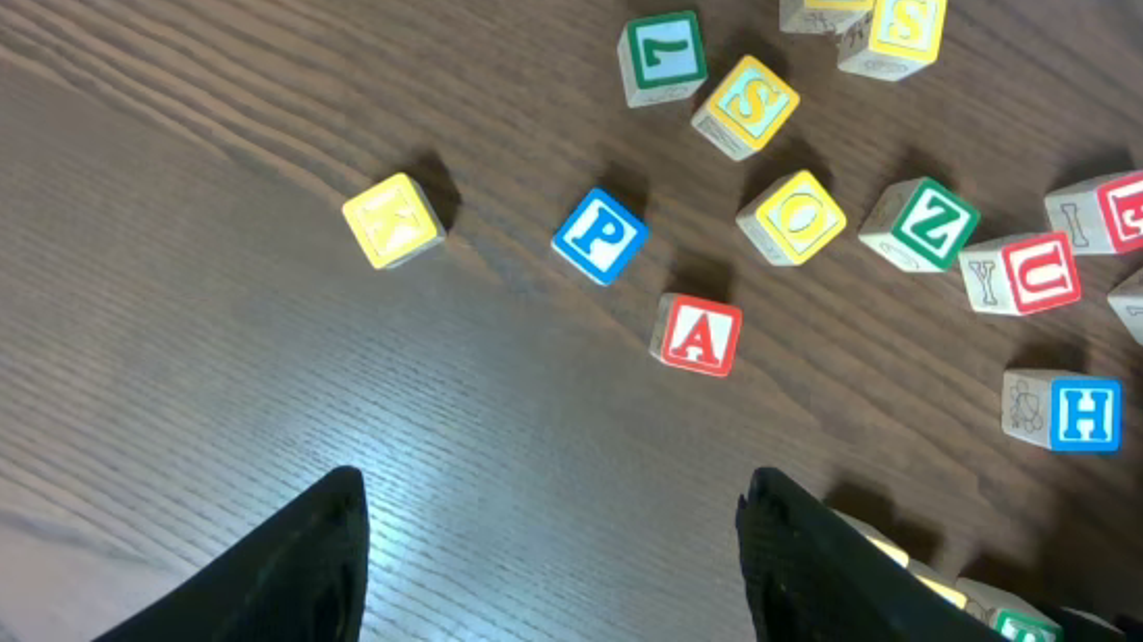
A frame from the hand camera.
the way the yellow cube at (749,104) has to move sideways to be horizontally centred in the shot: left.
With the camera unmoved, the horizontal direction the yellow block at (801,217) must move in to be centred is left.
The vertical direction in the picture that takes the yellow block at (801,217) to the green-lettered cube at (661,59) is up.
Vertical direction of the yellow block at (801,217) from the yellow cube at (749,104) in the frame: down
